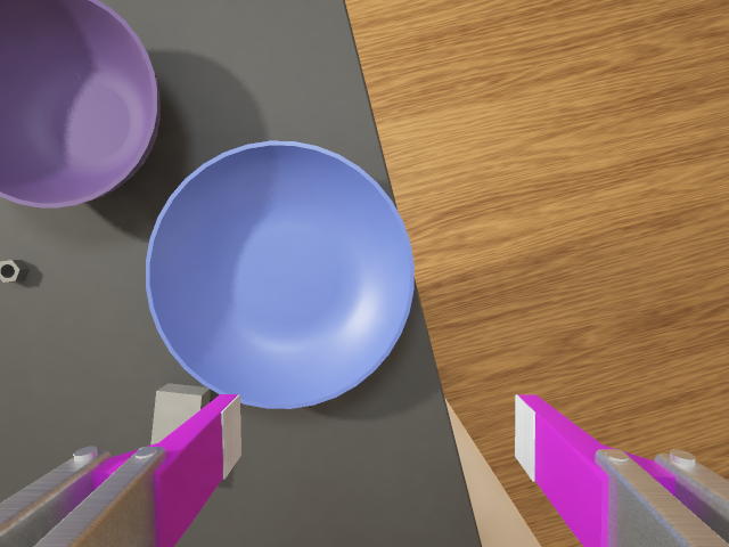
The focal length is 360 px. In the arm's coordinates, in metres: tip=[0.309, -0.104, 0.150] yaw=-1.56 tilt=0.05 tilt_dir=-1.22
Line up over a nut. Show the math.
Nut: pixel (18, 270)
Spot straight below the gripper: (367, 343)
Gap right in the image ≈ -0.264 m
Gap up in the image ≈ 0.057 m
Image right, in the arm's axes = (cos(yaw), sin(yaw)) = (cos(-1.56), sin(-1.56)) = (0.011, -1.000)
Image up, in the arm's axes = (-sin(yaw), cos(yaw)) = (1.000, 0.011)
Move = gap right × image right + gap up × image up = -0.264 × (0.011, -1.000) + 0.057 × (1.000, 0.011) = (0.054, 0.265) m
New position = tip + move = (0.309, -0.104) + (0.054, 0.265) = (0.363, 0.161) m
Distance to move = √(0.054² + 0.265²) = 0.270 m
Already lined up (within 0.02 m)? 0.270 ≥ 0.02, so no
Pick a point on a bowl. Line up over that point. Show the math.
Bowl: pixel (279, 275)
Spot straight below the gripper: (367, 343)
Gap right in the image ≈ -0.067 m
Gap up in the image ≈ 0.051 m
Image right, in the arm's axes = (cos(yaw), sin(yaw)) = (cos(-1.56), sin(-1.56)) = (0.011, -1.000)
Image up, in the arm's axes = (-sin(yaw), cos(yaw)) = (1.000, 0.011)
Move = gap right × image right + gap up × image up = -0.067 × (0.011, -1.000) + 0.051 × (1.000, 0.011) = (0.050, 0.068) m
New position = tip + move = (0.309, -0.104) + (0.050, 0.068) = (0.359, -0.036) m
Distance to move = √(0.050² + 0.068²) = 0.084 m
Already lined up (within 0.02 m)? 0.084 ≥ 0.02, so no
